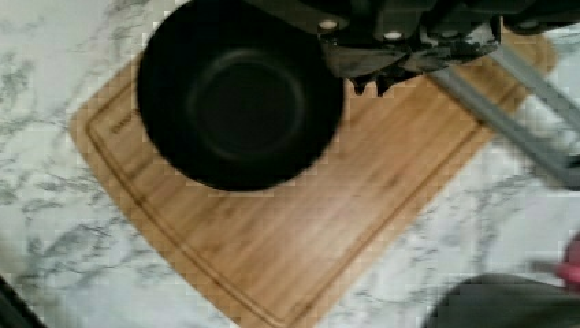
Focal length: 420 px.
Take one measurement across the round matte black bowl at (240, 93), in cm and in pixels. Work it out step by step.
Real size ≈ 16.4 cm
Opposite edges: (144, 55), (328, 142)
Size in pixels = √((328 − 144)² + (142 − 55)²) = 204 px
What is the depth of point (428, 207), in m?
0.411
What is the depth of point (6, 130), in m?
0.420
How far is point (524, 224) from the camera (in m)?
0.412
